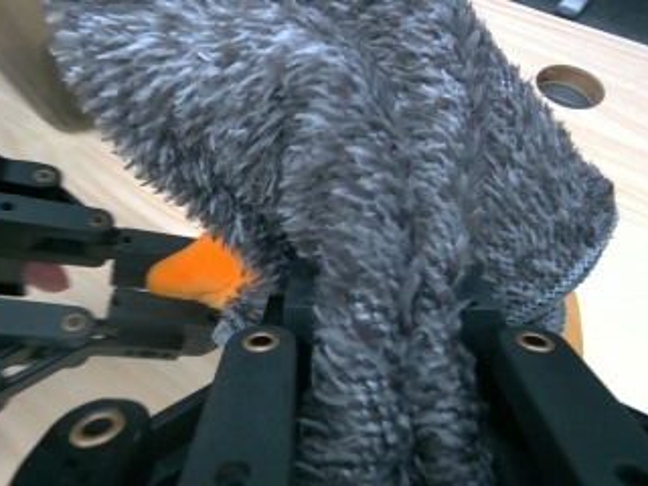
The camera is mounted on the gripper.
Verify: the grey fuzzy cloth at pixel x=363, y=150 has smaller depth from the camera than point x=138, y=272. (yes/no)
Yes
